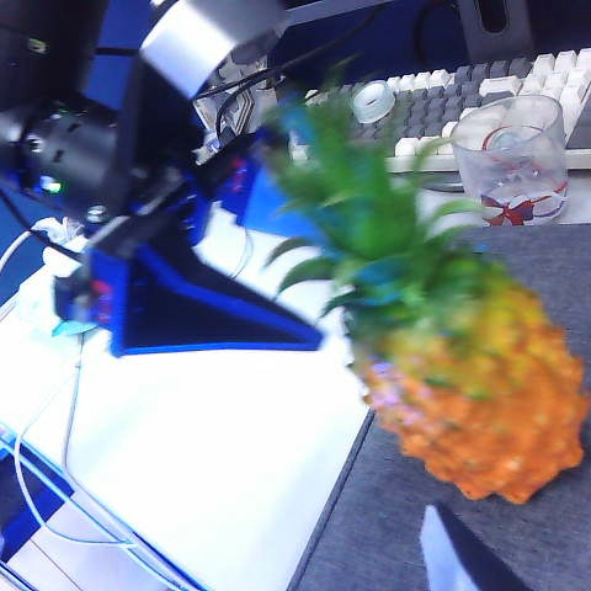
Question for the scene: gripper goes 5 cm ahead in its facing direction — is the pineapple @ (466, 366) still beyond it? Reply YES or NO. YES
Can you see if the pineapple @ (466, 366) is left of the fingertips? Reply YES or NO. NO
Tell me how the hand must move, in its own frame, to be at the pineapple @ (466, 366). 8.8 cm to the right, 6.2 cm down, 11.8 cm forward
